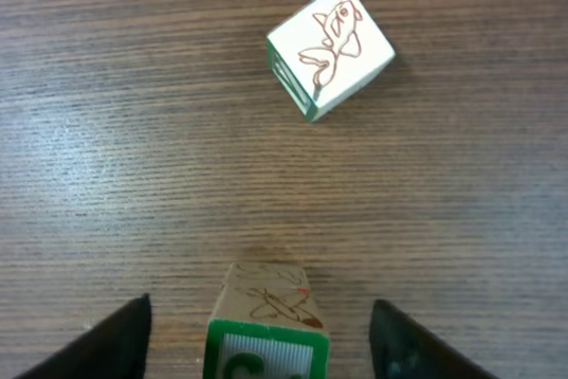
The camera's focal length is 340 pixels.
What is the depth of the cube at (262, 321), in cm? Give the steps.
Real size ≈ 2.9 cm
Opposite edges: (209, 321), (323, 321)
Apparent size = 323 − 209 = 114 px
Depth = focal length × real size ÷ apparent size = 340 × 2.9 ÷ 114 = 8.6 cm
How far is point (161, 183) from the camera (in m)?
0.145
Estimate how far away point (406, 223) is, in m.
0.140
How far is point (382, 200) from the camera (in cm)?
14.1
